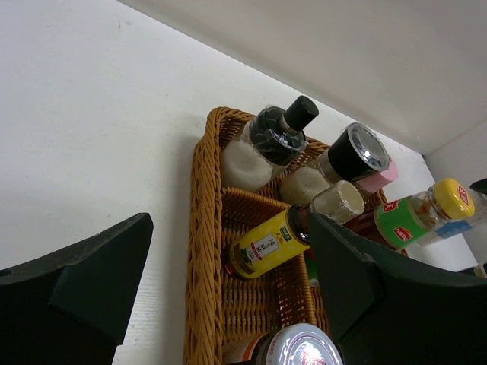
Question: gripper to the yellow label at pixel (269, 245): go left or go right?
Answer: right

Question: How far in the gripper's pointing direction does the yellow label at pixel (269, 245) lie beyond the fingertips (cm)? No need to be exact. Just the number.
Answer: 4

